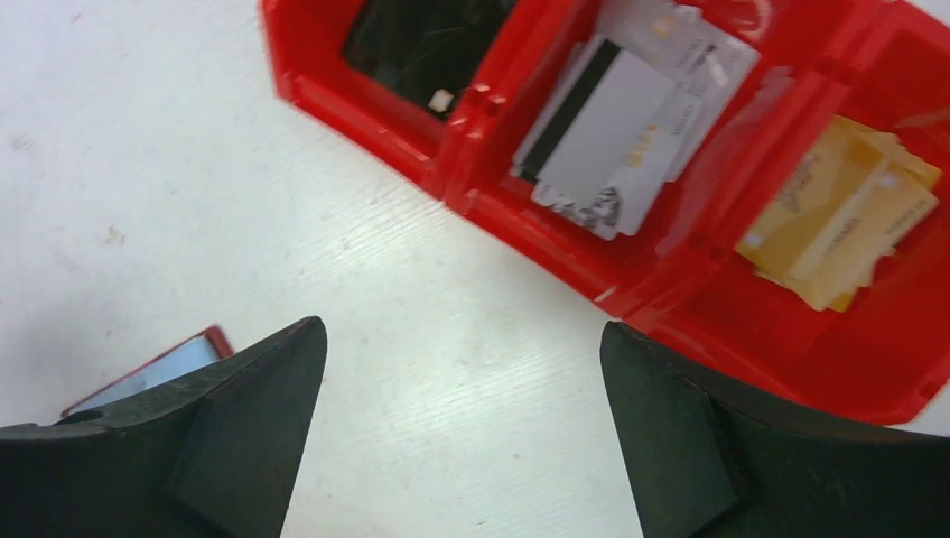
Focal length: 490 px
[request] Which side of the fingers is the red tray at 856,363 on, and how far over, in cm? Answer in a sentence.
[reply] In the left-right direction, the red tray at 856,363 is displaced from the claw by 20.2 cm to the right.
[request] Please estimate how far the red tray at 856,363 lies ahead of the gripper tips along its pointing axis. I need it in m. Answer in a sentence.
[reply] Ignoring sideways offset, the red tray at 856,363 is ahead of the fingertips along the tool axis by 0.039 m.
